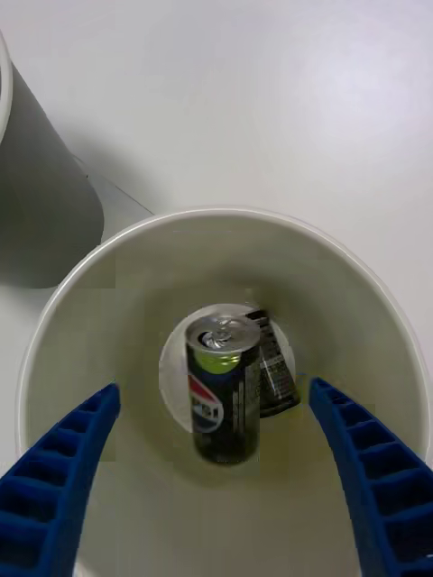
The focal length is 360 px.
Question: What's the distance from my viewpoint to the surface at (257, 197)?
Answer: 43.0cm

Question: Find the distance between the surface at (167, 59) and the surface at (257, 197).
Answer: 22.8cm

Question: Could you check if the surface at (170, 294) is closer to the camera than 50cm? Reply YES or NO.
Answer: YES

